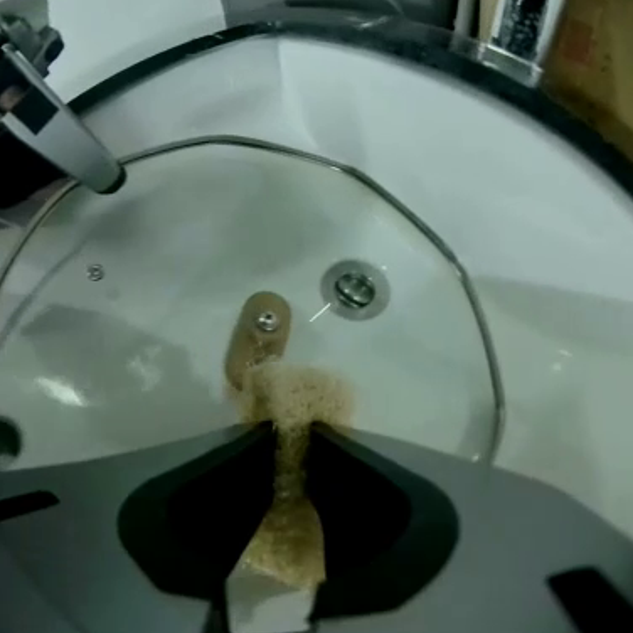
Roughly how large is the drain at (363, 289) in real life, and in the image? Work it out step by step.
Physical size ≈ 6.0 cm
Edge pixels: (320, 289), (389, 289)
Apparent size = 389 - 320 = 69 px
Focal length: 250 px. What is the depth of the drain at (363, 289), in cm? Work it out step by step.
Depth = focal length · physical size / apparent size = 250 · 6.0 / 69 = 21.7 cm
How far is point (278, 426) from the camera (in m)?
0.103
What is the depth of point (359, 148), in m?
0.210
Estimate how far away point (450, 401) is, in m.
0.158
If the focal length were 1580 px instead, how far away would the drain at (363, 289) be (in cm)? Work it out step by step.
Depth = focal length · physical size / apparent size = 1580 · 6.0 / 69 = 137.4 cm
